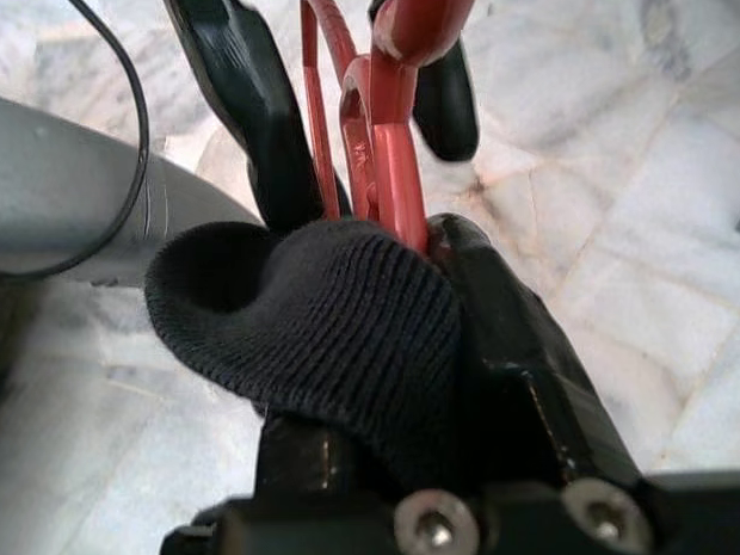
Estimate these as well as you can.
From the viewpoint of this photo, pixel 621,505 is 62 mm away.
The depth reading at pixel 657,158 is 901 mm.
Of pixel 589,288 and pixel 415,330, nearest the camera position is pixel 415,330.
